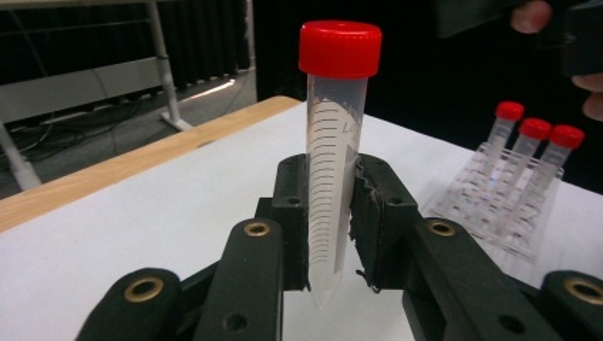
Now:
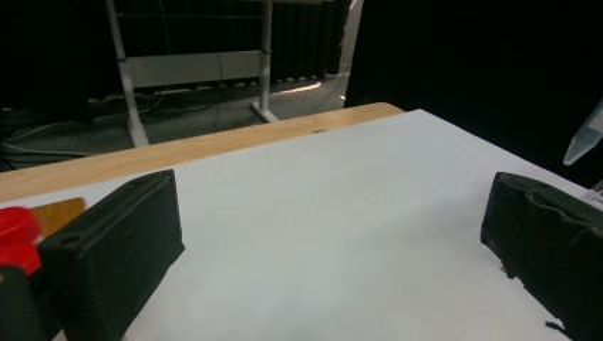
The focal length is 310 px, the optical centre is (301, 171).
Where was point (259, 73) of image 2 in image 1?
[161, 81]
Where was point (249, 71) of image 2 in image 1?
[149, 81]
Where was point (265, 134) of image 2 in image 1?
[141, 160]
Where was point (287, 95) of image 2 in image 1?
[200, 99]
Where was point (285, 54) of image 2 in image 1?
[188, 56]
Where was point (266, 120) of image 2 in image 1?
[180, 129]
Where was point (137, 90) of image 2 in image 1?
[14, 124]
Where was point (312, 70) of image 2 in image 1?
[221, 68]
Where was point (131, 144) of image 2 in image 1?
[18, 188]
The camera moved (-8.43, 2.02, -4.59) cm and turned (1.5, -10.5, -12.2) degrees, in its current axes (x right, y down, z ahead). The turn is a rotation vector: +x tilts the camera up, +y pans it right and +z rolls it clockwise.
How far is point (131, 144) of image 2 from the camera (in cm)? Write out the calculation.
In image 1: (18, 188)
Lens distortion: small
With the camera's turn undone = (18, 188) rotated by (-1.5, 10.5, 12.2) degrees = (109, 147)
Shift in x = 109 - 131 = -22 px
Pixels from centre = 109 - 301 = -192 px
Depth = (focal length * move right - pixels from centre * move ahead) / shift = (310 * (-8.43) - (-192) * (-4.59)) / (-22) = (-2613.3 - 881.28) / (-22) = -3494.58 / (-22) = 158.8 cm
